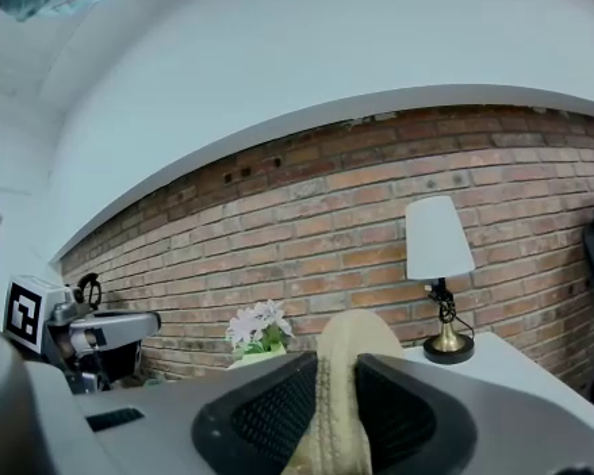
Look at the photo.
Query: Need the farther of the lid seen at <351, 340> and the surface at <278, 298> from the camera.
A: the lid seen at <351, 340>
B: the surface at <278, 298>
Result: B
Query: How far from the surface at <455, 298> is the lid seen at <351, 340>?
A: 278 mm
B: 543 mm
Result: B
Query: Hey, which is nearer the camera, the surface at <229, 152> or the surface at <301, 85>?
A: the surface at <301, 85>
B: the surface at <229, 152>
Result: A
